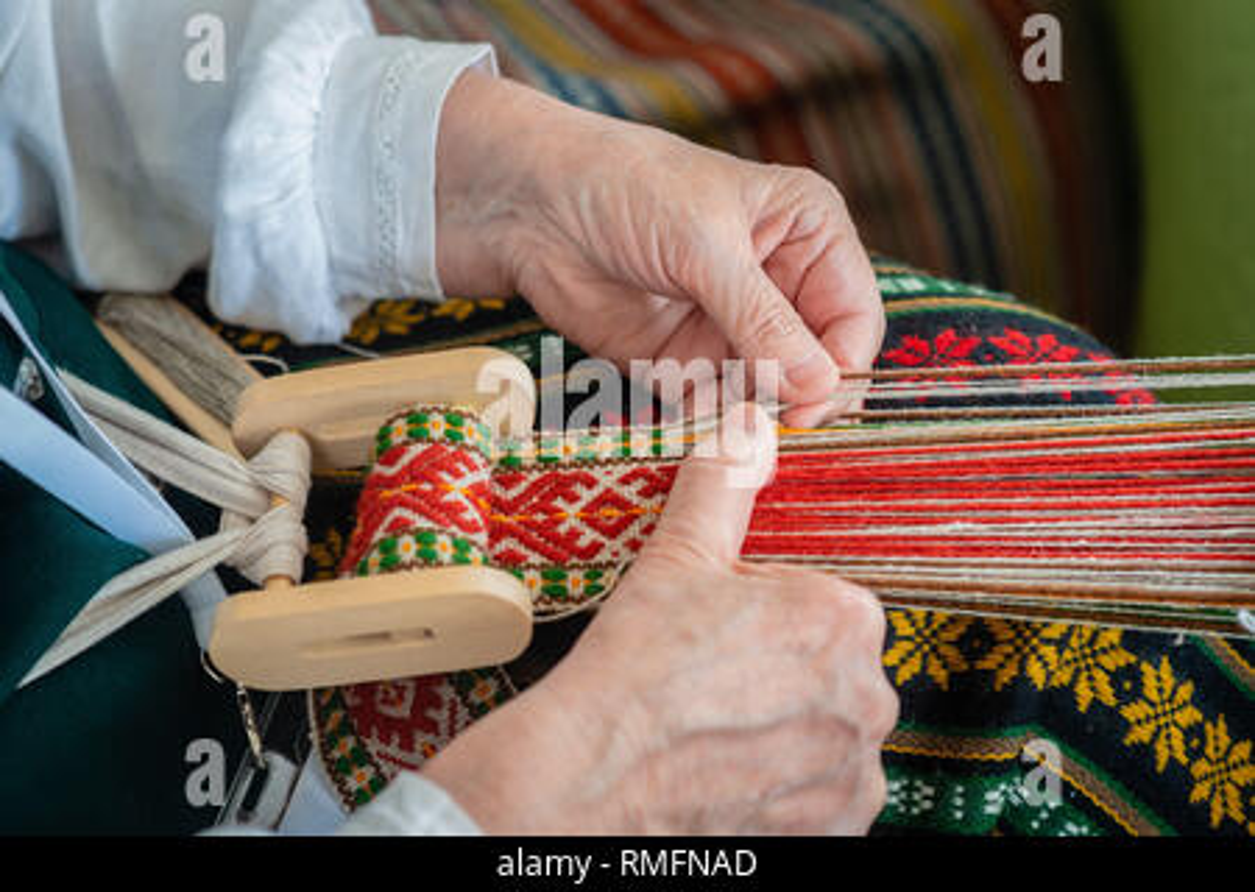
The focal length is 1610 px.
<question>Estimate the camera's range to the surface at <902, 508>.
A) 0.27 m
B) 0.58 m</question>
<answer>B</answer>
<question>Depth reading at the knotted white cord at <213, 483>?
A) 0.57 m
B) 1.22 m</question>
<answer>A</answer>
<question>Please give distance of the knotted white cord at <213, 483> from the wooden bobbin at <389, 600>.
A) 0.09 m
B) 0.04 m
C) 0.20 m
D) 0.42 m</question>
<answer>A</answer>
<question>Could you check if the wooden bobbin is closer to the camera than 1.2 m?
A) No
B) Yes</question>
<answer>B</answer>
